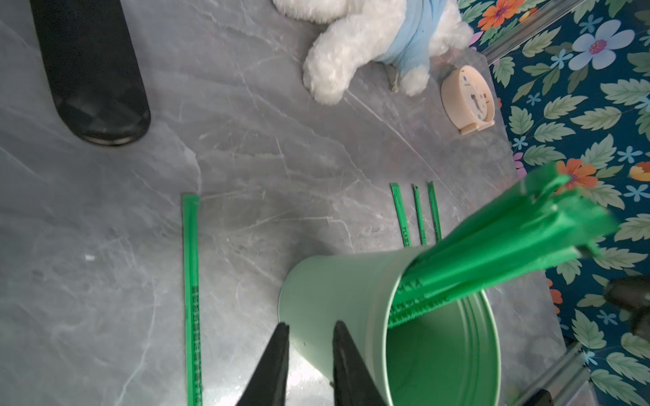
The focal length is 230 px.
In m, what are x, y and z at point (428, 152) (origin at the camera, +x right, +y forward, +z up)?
(0.209, 0.417, 0.088)

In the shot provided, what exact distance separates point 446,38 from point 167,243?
18.33 inches

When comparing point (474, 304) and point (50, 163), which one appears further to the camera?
point (50, 163)

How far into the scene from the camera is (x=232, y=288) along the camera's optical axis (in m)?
0.225

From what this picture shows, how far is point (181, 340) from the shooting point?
7.81 inches

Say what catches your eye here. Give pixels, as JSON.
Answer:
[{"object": "cup", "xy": [334, 291]}]

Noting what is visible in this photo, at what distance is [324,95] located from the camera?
30.2 centimetres

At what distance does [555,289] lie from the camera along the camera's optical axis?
0.569 m

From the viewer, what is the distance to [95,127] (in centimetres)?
18.0

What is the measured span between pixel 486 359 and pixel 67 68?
14.09 inches

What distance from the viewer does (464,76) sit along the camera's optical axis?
482mm

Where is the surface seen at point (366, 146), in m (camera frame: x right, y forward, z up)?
(0.079, 0.348, 0.083)

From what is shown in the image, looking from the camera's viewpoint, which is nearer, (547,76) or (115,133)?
(115,133)

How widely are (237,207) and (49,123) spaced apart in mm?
162

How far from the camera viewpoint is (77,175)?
189mm

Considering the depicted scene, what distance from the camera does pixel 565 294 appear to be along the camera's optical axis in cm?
55.3

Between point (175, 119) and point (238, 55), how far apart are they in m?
0.114

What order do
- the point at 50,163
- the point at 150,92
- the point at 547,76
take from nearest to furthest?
the point at 50,163
the point at 150,92
the point at 547,76
